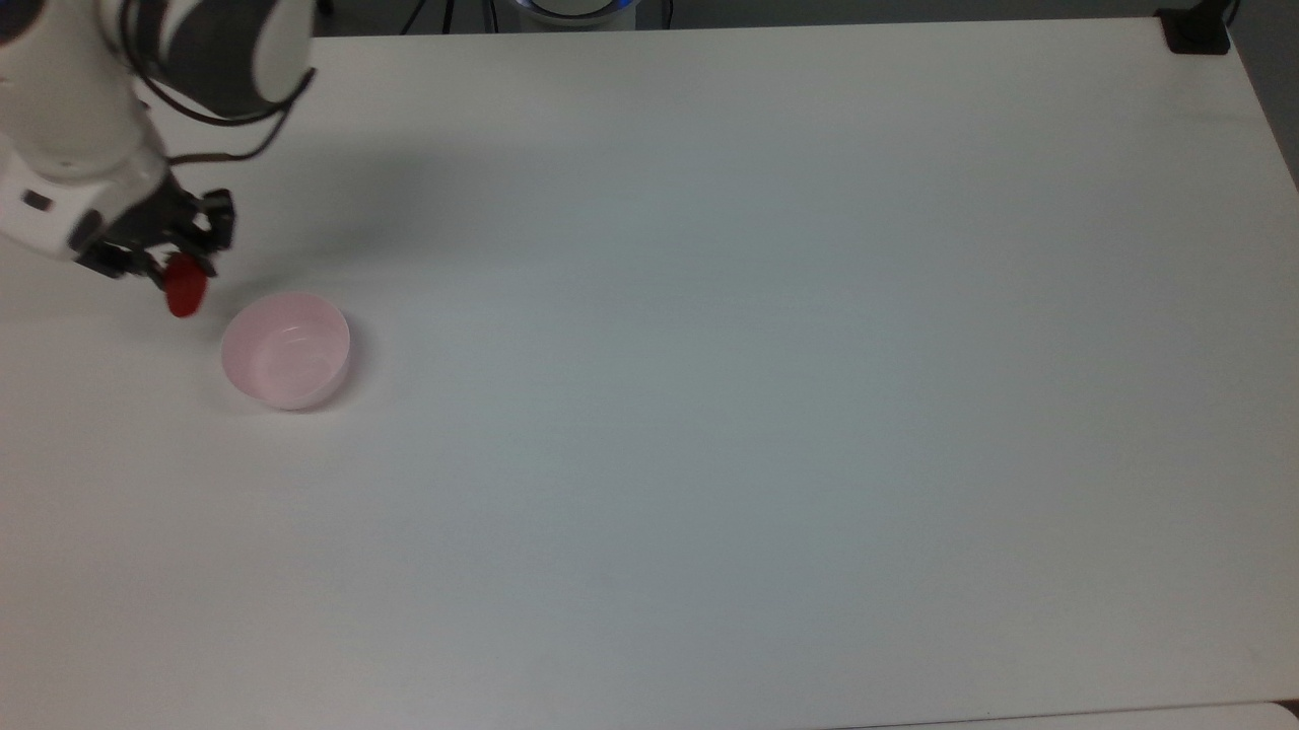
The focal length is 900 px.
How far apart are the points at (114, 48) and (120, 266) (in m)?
0.248
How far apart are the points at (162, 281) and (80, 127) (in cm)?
27.4
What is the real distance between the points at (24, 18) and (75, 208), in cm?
14.7
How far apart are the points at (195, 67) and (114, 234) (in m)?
0.199
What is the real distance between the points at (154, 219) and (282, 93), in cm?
17.8
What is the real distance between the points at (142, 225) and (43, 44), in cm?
19.8
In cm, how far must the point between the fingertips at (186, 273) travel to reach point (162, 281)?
2.3
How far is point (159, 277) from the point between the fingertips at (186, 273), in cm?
2.7
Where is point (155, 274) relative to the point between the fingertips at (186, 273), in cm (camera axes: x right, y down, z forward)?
-1.1, 0.4, -3.2
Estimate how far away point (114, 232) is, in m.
0.708
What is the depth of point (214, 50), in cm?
57.7
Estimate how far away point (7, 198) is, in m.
0.634
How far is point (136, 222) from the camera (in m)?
0.702
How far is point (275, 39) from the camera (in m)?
0.596
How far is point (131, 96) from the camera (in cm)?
64.3
